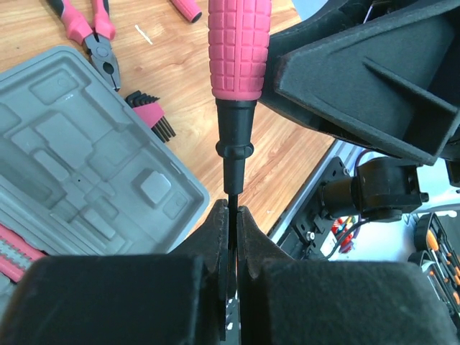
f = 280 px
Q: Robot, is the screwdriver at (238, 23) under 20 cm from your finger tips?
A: yes
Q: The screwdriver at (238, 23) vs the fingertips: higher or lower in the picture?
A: In the picture, the screwdriver at (238, 23) appears higher than the fingertips.
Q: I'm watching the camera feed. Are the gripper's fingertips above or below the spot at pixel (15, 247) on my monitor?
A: The gripper's fingertips appear above the spot at pixel (15, 247) in the picture.
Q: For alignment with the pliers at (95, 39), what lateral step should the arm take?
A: Best guess: 13.9 cm to the left.
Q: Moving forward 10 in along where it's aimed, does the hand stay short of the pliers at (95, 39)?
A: no
